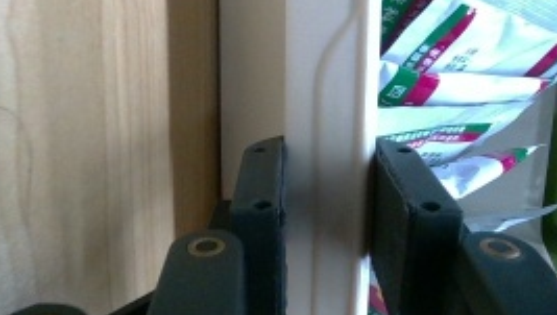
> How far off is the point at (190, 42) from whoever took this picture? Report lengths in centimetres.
13.0 cm
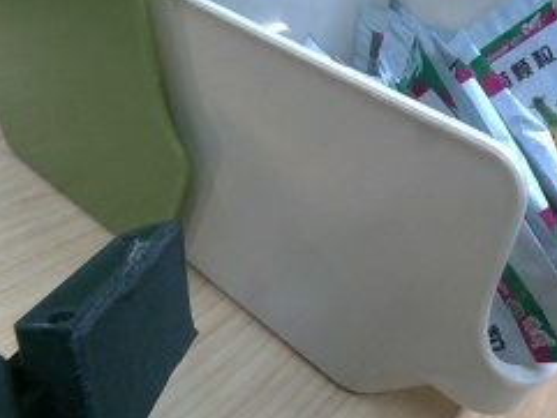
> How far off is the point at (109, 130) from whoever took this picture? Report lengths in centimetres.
17.8 cm
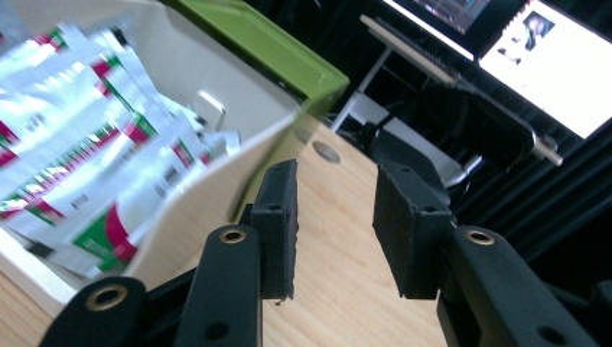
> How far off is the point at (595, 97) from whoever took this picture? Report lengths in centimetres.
159.2 cm
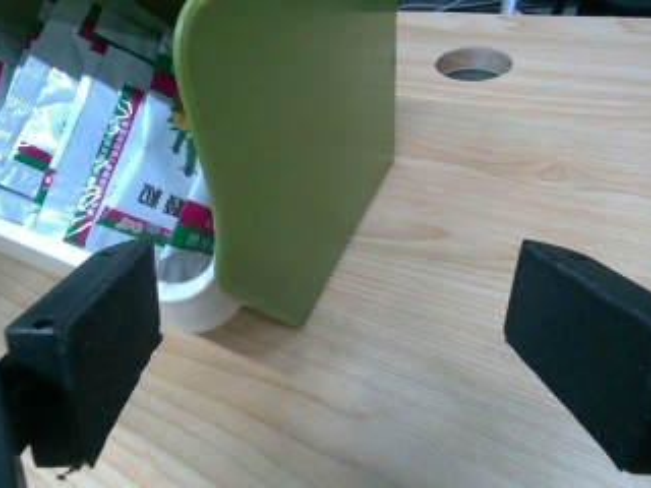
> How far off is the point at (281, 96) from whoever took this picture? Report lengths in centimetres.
11.9 cm
